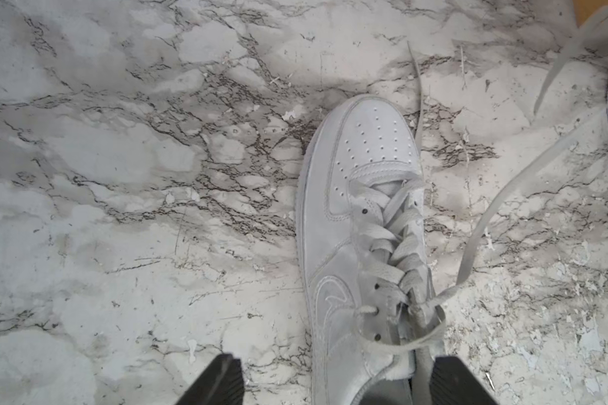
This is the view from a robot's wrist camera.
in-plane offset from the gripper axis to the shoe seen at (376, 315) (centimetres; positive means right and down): 2.4, 6.9
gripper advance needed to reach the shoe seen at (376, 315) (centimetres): 8.2
